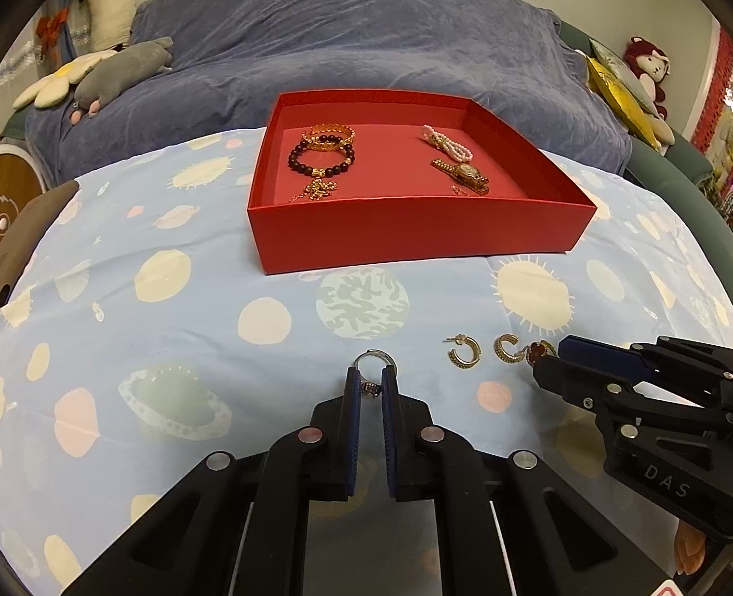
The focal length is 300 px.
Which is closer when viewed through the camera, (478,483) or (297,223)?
(478,483)

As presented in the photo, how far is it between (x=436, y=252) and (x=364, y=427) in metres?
0.114

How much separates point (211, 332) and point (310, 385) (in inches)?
2.49

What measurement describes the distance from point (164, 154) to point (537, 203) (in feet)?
1.268

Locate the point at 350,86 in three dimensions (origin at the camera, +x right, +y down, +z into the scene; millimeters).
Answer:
(-43, -525, 605)

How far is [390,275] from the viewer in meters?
0.178

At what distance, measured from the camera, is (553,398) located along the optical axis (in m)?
0.135

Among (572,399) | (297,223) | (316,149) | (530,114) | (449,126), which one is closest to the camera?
(572,399)

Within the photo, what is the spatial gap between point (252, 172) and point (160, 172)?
0.398 feet

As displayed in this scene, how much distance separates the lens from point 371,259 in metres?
0.180

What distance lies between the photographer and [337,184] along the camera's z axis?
0.775 ft

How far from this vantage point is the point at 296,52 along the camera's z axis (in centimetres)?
69.2

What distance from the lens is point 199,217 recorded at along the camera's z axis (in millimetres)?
202

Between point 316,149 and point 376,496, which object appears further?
point 316,149

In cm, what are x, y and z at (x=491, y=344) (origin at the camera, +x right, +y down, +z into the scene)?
(7.0, 2.6, 15.6)

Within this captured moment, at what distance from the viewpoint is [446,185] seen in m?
0.248

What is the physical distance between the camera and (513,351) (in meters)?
0.153

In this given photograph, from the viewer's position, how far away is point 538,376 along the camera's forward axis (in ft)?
0.428

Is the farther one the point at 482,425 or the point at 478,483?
the point at 482,425

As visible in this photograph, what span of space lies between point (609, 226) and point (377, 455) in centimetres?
34.1

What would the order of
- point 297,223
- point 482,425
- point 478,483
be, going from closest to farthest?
1. point 478,483
2. point 482,425
3. point 297,223

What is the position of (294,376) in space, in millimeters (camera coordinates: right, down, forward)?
(-34, 37, 137)

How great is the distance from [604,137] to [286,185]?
114.3 centimetres
